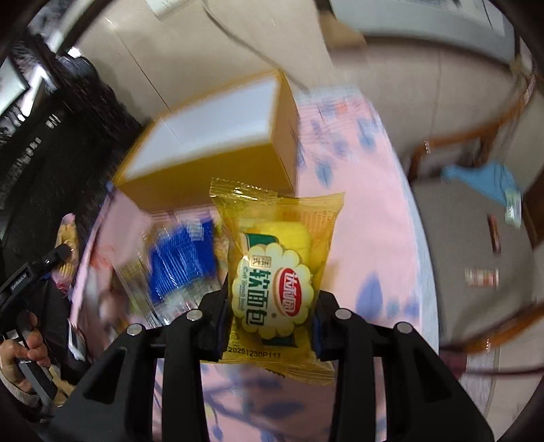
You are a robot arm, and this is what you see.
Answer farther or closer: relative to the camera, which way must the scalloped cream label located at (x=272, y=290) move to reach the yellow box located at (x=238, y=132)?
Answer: farther
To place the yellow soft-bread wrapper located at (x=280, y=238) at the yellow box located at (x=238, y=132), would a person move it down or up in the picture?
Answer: up
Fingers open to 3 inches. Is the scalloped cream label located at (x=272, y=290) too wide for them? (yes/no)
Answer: No.
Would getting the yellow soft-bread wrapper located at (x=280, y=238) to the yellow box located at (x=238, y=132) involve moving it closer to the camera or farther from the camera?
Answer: farther
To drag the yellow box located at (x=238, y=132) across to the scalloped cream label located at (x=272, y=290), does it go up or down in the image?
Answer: down
